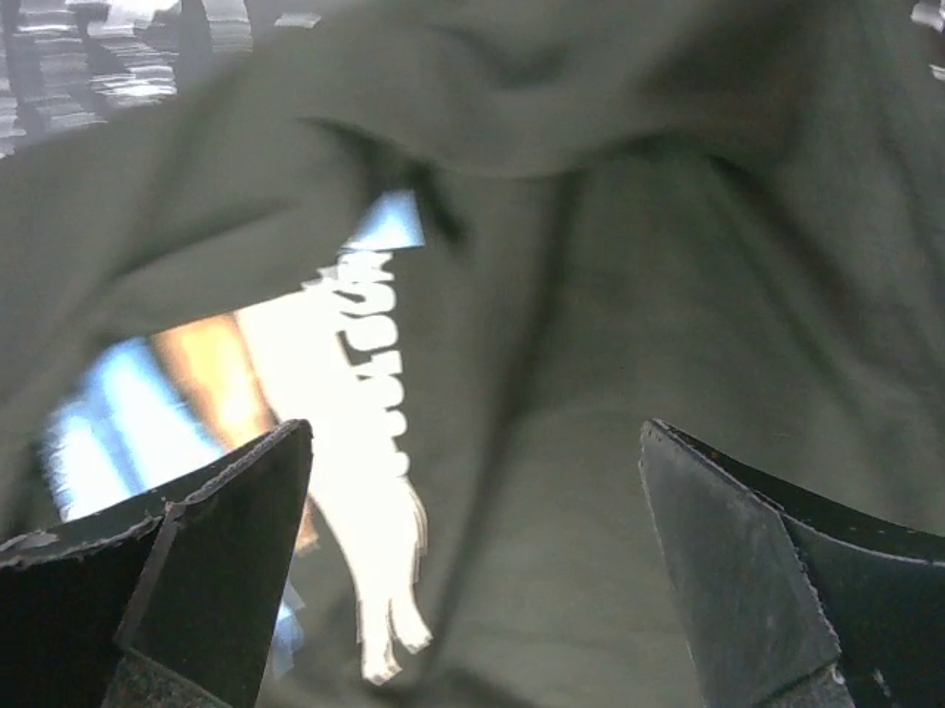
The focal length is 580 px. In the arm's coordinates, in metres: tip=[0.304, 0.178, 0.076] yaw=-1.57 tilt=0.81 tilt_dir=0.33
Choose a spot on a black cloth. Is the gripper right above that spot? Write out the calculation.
Black cloth: at (687, 192)
Spot straight below the gripper: (530, 395)
Gap right in the picture ≈ 0.051 m
Gap up in the picture ≈ 0.068 m
Picture right, in the arm's axes = (cos(yaw), sin(yaw)) = (cos(-1.57), sin(-1.57)) = (0.001, -1.000)
Picture up, in the arm's axes = (-sin(yaw), cos(yaw)) = (1.000, 0.001)
Move = gap right × picture right + gap up × picture up = 0.051 × (0.001, -1.000) + 0.068 × (1.000, 0.001) = (0.068, -0.051) m
Goal = tip + move = (0.304, 0.178) + (0.068, -0.051) = (0.372, 0.127) m
Distance to move = √(0.068² + (-0.051)²) = 0.085 m
Lined up (within 0.02 m)? 0.085 ≥ 0.02, so no
